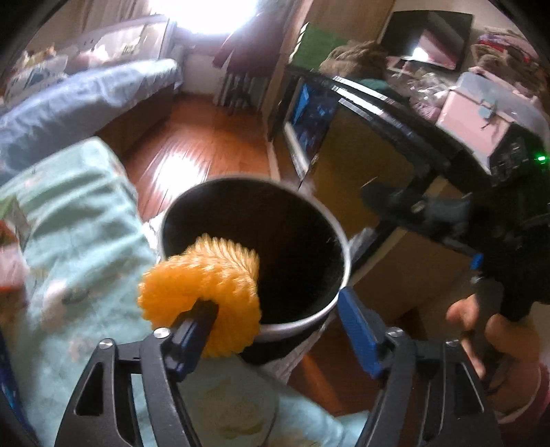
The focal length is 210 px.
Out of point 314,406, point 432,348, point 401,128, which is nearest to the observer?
point 432,348

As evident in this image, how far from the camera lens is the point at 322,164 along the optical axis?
554 millimetres

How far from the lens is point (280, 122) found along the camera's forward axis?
3.546 ft

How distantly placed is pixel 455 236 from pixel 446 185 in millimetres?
156

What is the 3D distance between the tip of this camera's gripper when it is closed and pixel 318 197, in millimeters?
476

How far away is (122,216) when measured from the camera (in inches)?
4.87

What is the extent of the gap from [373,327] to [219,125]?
5.893ft

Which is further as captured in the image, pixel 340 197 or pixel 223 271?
pixel 340 197

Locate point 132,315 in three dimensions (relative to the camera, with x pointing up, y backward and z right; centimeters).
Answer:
(-4.2, -8.6, -7.6)

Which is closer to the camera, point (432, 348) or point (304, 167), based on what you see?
point (432, 348)

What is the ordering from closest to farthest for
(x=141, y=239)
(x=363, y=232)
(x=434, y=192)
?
(x=141, y=239)
(x=434, y=192)
(x=363, y=232)

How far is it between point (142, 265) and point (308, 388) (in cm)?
62.6

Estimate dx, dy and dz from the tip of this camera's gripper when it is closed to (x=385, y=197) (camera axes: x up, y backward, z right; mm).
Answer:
(66, -24, 86)

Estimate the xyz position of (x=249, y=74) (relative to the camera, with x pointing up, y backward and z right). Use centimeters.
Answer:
(152.5, -156.2, -27.4)

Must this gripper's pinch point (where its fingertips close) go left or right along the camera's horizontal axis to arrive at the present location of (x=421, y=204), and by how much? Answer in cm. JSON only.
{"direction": "right", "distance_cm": 11.6}

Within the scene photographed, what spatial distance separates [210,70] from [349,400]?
9.193ft

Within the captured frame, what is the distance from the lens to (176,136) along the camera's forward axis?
1.20 meters

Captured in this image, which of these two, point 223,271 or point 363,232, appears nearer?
point 223,271

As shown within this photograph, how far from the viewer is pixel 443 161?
215mm

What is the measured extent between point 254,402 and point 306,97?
3.351ft

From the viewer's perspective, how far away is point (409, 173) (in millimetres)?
278

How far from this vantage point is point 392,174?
311 millimetres

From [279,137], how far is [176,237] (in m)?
1.04

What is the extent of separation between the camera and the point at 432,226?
0.456ft

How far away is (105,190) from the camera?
130 mm

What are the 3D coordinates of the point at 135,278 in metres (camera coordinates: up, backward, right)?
(-0.024, -0.099, -0.082)

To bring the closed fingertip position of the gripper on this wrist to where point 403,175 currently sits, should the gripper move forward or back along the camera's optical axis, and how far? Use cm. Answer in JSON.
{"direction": "forward", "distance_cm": 15.9}
